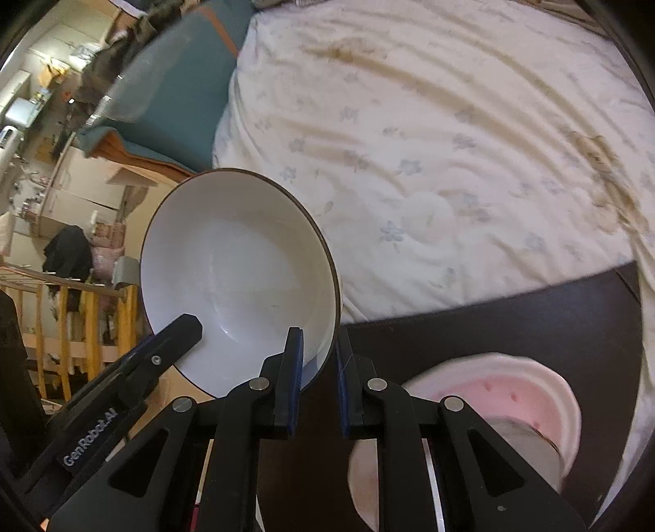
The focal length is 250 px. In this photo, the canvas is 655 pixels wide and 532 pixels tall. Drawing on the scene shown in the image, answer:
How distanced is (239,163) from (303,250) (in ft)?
0.792

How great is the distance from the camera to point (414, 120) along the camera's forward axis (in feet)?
0.749

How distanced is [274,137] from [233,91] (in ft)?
0.643

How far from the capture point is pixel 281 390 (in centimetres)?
7.7

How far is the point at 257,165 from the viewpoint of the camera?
0.980ft

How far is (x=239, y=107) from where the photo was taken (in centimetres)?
33.4

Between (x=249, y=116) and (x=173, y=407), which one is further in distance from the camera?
(x=249, y=116)

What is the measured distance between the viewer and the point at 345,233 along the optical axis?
0.799 ft

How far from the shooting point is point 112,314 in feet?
4.039

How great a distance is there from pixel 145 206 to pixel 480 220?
193.9 cm

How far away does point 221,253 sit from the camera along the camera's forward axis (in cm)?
14.4

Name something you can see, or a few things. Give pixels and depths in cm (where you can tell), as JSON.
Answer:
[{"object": "dark table", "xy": [532, 319], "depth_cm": 15.4}, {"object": "wooden rack", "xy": [82, 319]}, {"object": "pink plate", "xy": [511, 393], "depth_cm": 13.3}]

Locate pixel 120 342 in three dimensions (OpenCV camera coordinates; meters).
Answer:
(-1.056, 0.380, 1.017)

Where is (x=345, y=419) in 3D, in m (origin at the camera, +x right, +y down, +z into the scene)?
(0.009, 0.046, 0.068)

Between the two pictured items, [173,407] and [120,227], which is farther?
[120,227]

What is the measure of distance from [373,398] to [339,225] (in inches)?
7.71

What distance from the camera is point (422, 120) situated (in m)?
0.224

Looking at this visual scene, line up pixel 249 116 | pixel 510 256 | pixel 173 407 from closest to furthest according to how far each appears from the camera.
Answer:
pixel 173 407
pixel 510 256
pixel 249 116
